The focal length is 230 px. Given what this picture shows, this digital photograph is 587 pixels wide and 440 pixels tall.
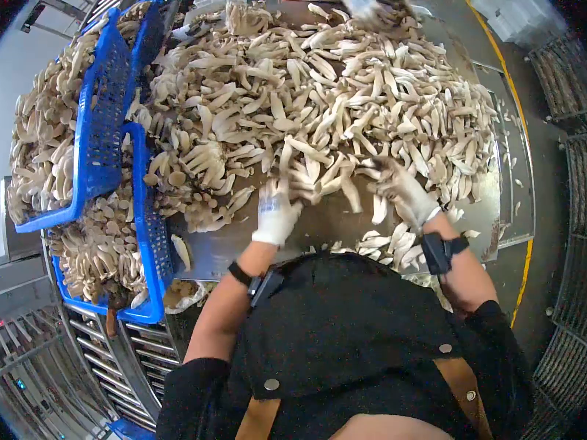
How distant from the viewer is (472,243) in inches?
19.52

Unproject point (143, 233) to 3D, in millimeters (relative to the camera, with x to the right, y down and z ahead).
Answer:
(-308, 25, 391)

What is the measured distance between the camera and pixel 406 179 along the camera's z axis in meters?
0.370

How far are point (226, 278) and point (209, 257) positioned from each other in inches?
8.90

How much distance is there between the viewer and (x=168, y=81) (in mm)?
414

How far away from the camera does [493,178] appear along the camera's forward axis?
0.474m

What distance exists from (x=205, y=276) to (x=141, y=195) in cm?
29.2

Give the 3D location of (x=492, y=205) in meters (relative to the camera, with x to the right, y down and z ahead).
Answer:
(0.604, -0.051, 0.482)

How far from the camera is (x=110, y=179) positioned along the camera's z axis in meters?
0.363

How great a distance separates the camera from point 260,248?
0.419 metres

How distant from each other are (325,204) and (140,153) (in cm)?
44.6

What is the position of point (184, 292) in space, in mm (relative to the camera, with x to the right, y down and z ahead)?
(-621, 410, 1137)

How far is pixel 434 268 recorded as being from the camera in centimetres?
29.7

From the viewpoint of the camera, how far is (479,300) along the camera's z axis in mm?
269

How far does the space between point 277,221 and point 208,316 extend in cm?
21.7

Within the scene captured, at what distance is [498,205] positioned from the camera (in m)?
0.483
